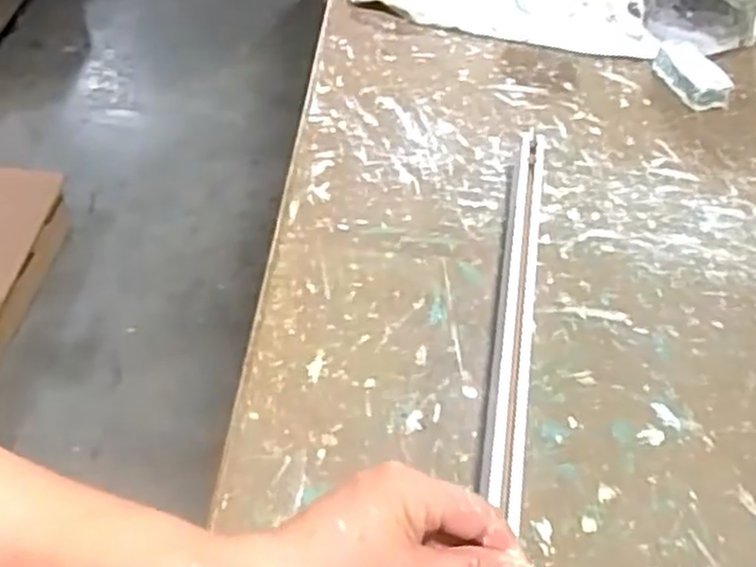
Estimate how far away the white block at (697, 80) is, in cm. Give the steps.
Edges: (659, 48), (726, 106)
Physical size ≈ 7.9 cm
Apparent size = √((726 − 659)² + (106 − 48)²) = 89 px
Focal length ≈ 790 px
Distance = focal length × physical size ÷ apparent size = 790 × 7.9 ÷ 89 = 70.1 cm
